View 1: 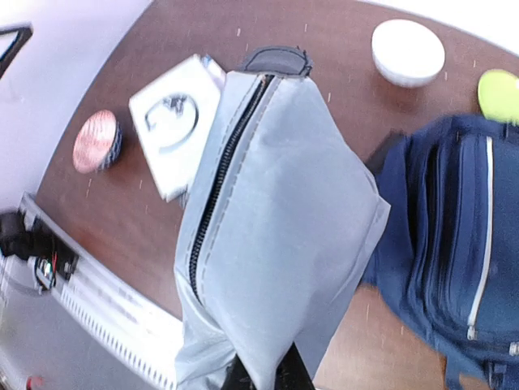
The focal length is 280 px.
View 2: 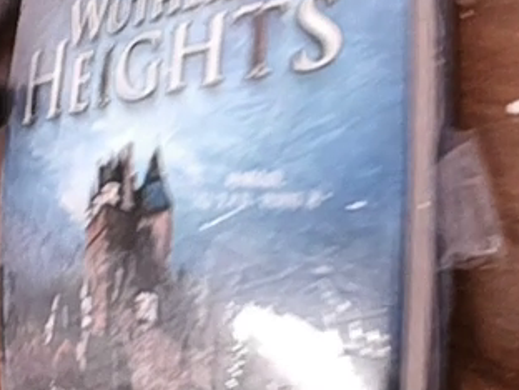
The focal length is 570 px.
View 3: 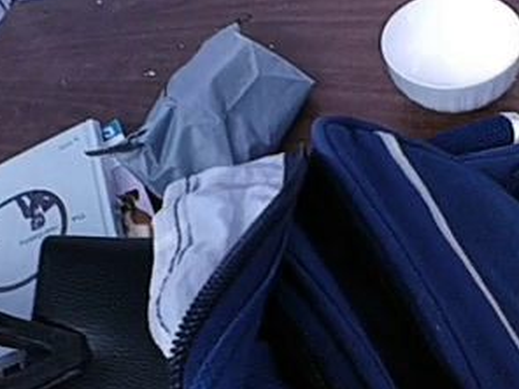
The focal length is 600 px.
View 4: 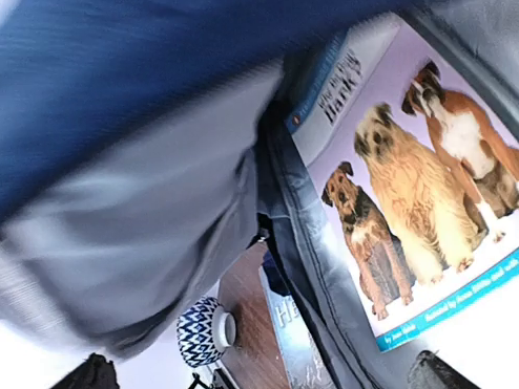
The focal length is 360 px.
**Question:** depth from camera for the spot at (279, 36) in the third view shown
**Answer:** Approximately 620 millimeters.

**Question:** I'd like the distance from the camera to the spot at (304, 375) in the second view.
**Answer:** Approximately 105 millimeters.

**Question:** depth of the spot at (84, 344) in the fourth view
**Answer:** Approximately 118 millimeters.

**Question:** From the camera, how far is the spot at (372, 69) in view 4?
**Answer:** Approximately 213 millimeters.

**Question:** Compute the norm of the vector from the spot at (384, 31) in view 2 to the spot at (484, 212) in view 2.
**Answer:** Approximately 39 millimeters.

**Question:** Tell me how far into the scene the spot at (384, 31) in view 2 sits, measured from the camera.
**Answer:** Approximately 100 millimeters.

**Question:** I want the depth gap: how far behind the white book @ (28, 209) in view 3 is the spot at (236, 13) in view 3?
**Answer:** Approximately 163 millimeters.

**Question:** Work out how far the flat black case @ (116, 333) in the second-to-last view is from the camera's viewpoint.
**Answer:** Approximately 274 millimeters.

